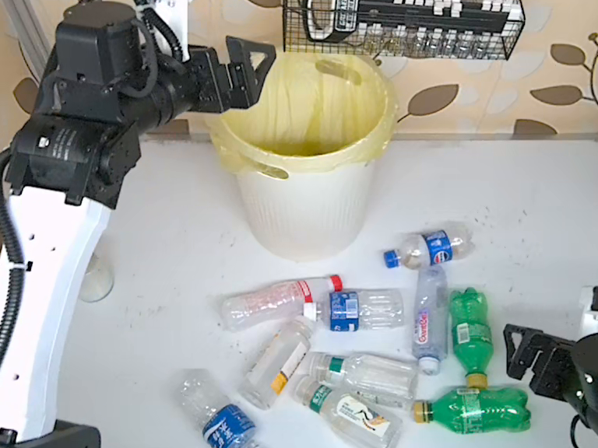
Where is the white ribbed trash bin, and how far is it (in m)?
(322, 215), 0.924 m
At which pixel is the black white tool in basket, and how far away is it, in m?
(337, 9), 0.853 m
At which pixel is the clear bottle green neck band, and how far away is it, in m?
(385, 382), 0.877 m
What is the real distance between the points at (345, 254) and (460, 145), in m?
0.378
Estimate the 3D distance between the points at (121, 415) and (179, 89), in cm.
50.7
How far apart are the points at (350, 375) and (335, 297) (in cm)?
12.1
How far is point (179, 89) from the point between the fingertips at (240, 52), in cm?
12.6
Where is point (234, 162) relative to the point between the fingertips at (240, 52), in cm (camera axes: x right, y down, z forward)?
-3.5, 11.3, 20.2
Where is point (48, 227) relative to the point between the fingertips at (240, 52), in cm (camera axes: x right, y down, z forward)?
-11.3, 18.6, -22.1
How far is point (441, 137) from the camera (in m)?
1.234
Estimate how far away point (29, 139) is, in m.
0.443
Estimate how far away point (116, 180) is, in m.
0.457
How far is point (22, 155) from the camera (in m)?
0.442
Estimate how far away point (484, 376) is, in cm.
86.5
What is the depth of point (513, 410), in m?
0.802
